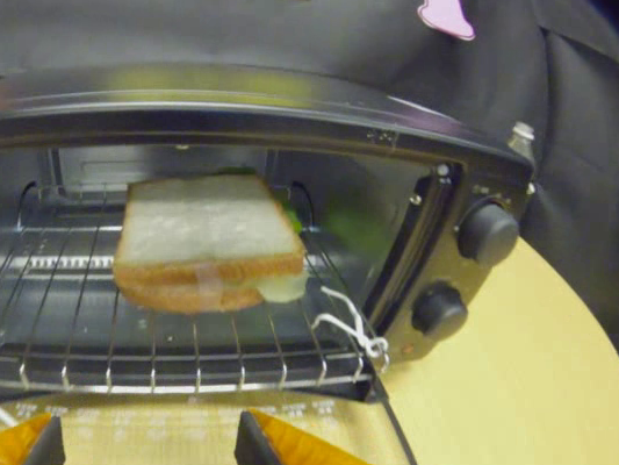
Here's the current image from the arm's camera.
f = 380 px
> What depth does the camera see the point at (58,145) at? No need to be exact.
11cm
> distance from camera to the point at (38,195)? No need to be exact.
26cm
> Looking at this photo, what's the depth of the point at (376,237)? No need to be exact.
21cm
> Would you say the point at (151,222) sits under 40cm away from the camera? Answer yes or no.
yes
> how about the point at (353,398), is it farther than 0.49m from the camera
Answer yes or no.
no
